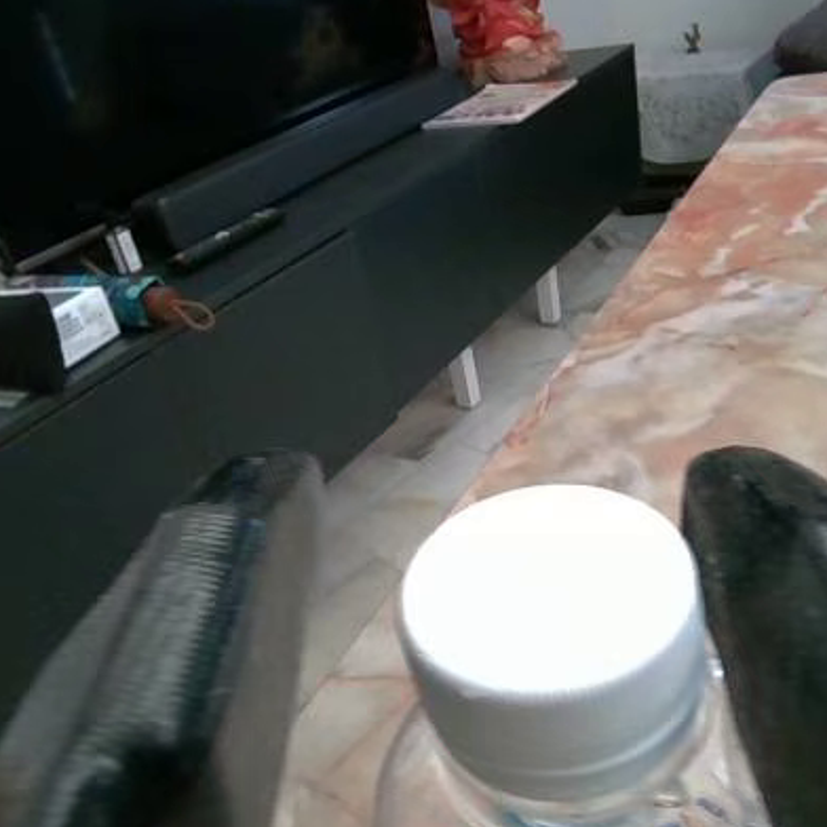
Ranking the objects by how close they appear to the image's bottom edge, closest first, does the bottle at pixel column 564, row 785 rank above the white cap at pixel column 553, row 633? yes
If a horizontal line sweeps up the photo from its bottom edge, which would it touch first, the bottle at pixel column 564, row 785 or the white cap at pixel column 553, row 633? the bottle
